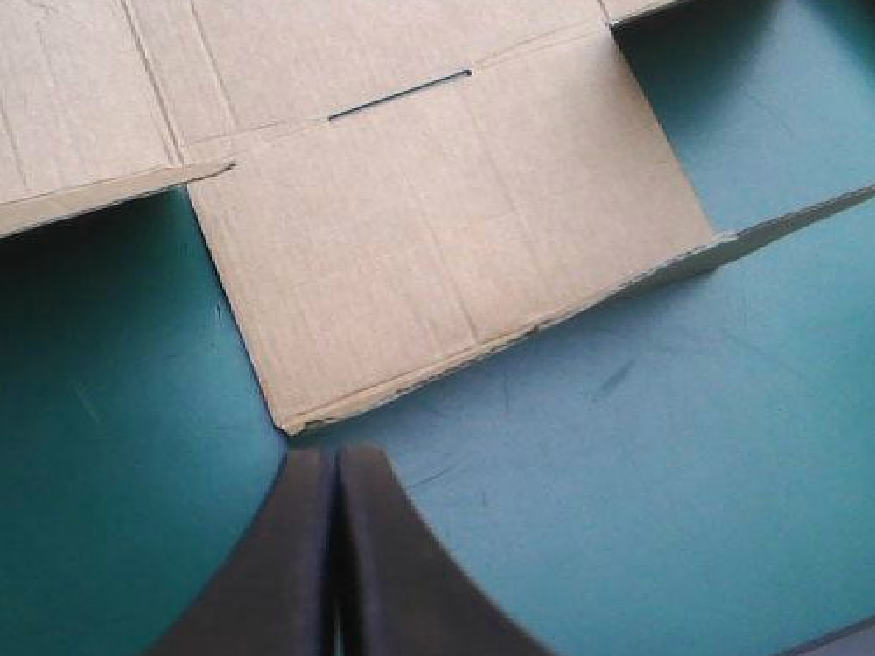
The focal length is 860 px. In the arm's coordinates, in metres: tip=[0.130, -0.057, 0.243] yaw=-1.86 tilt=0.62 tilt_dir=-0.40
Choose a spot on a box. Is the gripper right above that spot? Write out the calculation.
Box: at (436, 203)
Where the gripper would land: (290, 508)
Error right in the picture ≈ 0.054 m
Error up in the picture ≈ 0.106 m
Picture right, in the arm's axes = (cos(yaw), sin(yaw)) = (cos(-1.86), sin(-1.86)) = (-0.285, -0.958)
Picture up, in the arm's axes = (-sin(yaw), cos(yaw)) = (0.958, -0.285)
Move = error right × picture right + error up × picture up = 0.054 × (-0.285, -0.958) + 0.106 × (0.958, -0.285) = (0.086, -0.082) m
Goal = tip + move = (0.130, -0.057) + (0.086, -0.082) = (0.216, -0.139) m
Distance to move = √(0.086² + (-0.082)²) = 0.119 m
Lined up (within 0.02 m)? 0.119 ≥ 0.02, so no
